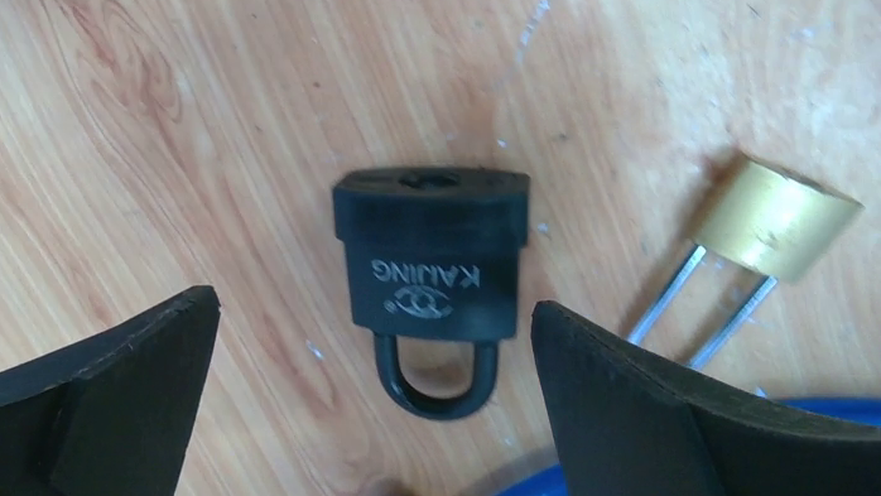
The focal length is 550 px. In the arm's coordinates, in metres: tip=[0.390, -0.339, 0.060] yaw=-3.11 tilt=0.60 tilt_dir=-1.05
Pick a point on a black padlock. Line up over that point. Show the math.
Black padlock: pixel (431, 221)
Spot straight below the gripper: (390, 284)
Offset right in the picture ≈ 0.012 m
Offset up in the picture ≈ 0.022 m
Picture right, in the arm's axes = (cos(yaw), sin(yaw)) = (cos(-3.11), sin(-3.11)) = (-1.000, -0.032)
Picture up, in the arm's axes = (-sin(yaw), cos(yaw)) = (0.032, -1.000)
Move = offset right × picture right + offset up × picture up = 0.012 × (-1.000, -0.032) + 0.022 × (0.032, -1.000) = (-0.011, -0.022) m
Goal = tip + move = (0.390, -0.339) + (-0.011, -0.022) = (0.379, -0.361) m
Distance to move = √((-0.011)² + (-0.022)²) = 0.025 m
Lined up to begin with (within 0.02 m)? 0.025 ≥ 0.02, so no
